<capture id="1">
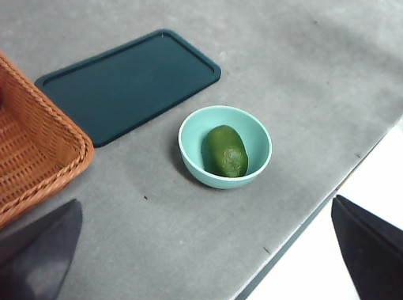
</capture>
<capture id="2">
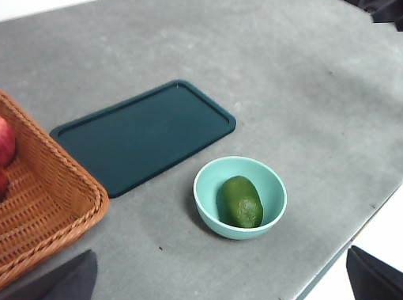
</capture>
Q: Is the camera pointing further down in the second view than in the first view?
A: No.
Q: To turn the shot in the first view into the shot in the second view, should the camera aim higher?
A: Yes.
